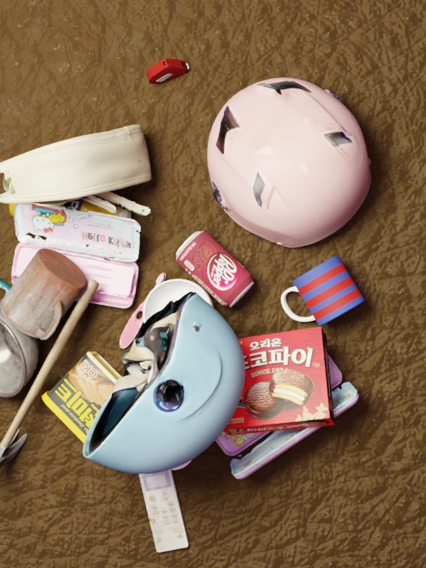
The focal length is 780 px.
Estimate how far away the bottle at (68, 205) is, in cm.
120.9
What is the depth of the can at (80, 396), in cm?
118.9
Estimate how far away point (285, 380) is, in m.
1.09
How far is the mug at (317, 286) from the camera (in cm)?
113.8
